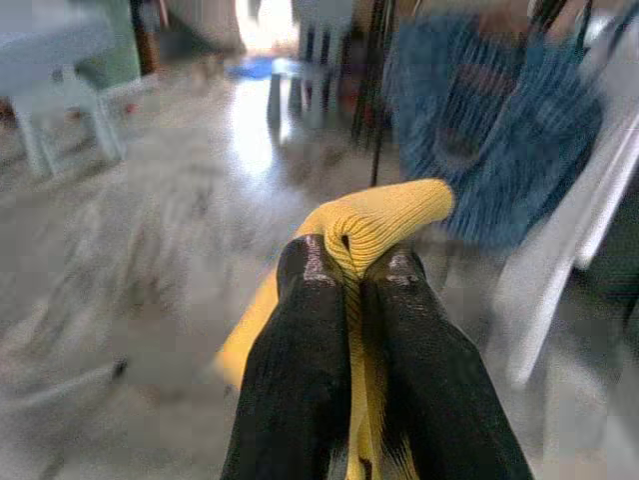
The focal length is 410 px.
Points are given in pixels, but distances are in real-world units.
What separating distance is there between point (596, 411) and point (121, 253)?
128.5 cm

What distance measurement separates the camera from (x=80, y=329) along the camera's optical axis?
37.87 inches

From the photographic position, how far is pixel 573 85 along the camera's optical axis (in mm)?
605

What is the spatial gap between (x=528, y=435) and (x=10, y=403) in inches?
42.75

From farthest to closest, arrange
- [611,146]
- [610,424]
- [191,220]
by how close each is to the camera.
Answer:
[191,220], [610,424], [611,146]

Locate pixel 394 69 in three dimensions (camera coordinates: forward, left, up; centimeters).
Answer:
(77.3, -13.9, 32.7)

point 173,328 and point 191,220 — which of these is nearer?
point 173,328

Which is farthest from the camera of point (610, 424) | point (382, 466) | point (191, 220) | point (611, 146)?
point (191, 220)

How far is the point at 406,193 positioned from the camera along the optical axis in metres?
0.09

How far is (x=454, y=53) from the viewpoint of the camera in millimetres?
686

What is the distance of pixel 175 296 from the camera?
1067 millimetres

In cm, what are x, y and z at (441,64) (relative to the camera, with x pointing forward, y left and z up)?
(70.0, -20.8, 30.5)

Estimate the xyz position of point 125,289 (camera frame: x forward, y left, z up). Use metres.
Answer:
(1.071, 0.526, -0.133)

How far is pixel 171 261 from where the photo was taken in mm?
1167

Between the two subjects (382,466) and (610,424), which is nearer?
(382,466)

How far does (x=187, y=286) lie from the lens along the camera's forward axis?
1.10 meters

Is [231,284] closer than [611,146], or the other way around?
[611,146]

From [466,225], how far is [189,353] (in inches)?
26.58

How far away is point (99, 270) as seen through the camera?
1119 mm

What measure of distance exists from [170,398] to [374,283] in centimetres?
91.6

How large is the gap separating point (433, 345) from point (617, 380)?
1.19 m

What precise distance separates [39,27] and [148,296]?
0.71 m

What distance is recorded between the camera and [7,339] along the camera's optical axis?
3.039 ft
